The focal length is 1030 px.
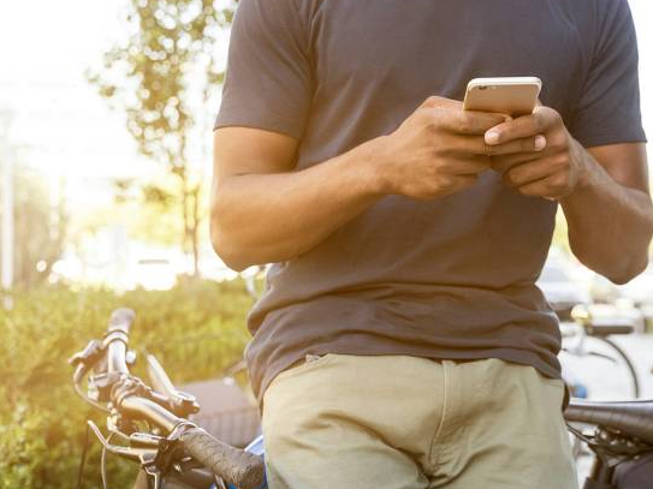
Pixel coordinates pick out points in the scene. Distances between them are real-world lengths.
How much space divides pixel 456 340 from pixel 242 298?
6.53 metres

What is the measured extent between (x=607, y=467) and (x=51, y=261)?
43.6 feet

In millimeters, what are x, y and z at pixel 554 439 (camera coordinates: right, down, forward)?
(387, 330, 1763)

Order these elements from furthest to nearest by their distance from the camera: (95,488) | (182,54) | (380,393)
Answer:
(182,54) > (95,488) > (380,393)

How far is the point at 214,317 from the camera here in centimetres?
667

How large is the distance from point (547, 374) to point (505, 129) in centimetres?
56

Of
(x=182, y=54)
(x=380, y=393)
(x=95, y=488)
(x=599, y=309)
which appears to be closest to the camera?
(x=380, y=393)

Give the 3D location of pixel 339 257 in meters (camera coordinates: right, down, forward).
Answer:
(0.02, 0.02, 1.72)

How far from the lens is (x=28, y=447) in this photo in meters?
3.25

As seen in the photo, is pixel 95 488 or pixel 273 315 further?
pixel 95 488

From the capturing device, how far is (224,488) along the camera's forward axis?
179cm

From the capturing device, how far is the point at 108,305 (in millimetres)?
5828

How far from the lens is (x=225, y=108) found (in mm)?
1707

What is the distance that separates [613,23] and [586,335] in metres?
4.38

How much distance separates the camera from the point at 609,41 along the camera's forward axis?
189cm

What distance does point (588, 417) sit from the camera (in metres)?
2.50

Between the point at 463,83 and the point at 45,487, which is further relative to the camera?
the point at 45,487

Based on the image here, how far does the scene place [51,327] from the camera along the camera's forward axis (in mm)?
4849

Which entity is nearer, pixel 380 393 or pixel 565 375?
pixel 380 393

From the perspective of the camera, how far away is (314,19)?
173cm

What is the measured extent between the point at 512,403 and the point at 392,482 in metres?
0.25

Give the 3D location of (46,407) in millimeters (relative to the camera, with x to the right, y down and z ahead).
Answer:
(-1192, 696, 4371)

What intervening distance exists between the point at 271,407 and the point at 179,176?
32.7 ft
